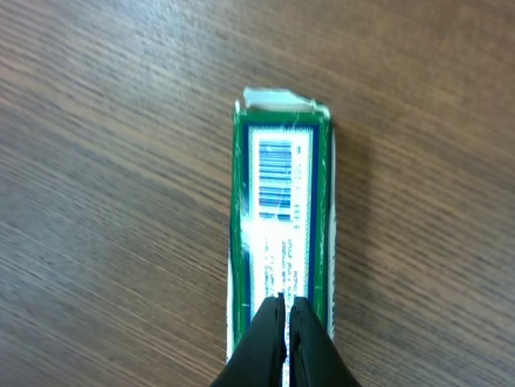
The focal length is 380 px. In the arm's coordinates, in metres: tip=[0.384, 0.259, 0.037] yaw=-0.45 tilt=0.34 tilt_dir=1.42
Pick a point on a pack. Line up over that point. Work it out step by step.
Pack: at (280, 246)
Going straight down, the gripper lands at: (291, 290)
Gap right in the picture ≈ -0.004 m
Gap up in the picture ≈ 0.013 m
Picture right, in the arm's axes = (cos(yaw), sin(yaw)) = (cos(-0.45), sin(-0.45)) = (0.900, -0.435)
Picture up, in the arm's axes = (-sin(yaw), cos(yaw)) = (0.435, 0.900)
Move = gap right · picture right + gap up · picture up = -0.004 · (0.900, -0.435) + 0.013 · (0.435, 0.900) = (0.002, 0.013) m
New position = tip + move = (0.384, 0.259) + (0.002, 0.013) = (0.386, 0.272) m
Length of the move = √(0.002² + 0.013²) = 0.013 m
Lined up to begin with (within 0.02 m)? 0.013 < 0.02, so yes
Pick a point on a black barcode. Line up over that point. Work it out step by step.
Black barcode: at (275, 176)
Going straight down, the gripper lands at: (291, 290)
Gap right in the picture ≈ -0.005 m
Gap up in the picture ≈ 0.033 m
Picture right, in the arm's axes = (cos(yaw), sin(yaw)) = (cos(-0.45), sin(-0.45)) = (0.900, -0.435)
Picture up, in the arm's axes = (-sin(yaw), cos(yaw)) = (0.435, 0.900)
Move = gap right · picture right + gap up · picture up = -0.005 · (0.900, -0.435) + 0.033 · (0.435, 0.900) = (0.010, 0.032) m
New position = tip + move = (0.384, 0.259) + (0.010, 0.032) = (0.394, 0.291) m
Length of the move = √(0.010² + 0.032²) = 0.034 m
Lined up to begin with (within 0.02 m)? 0.034 ≥ 0.02, so no
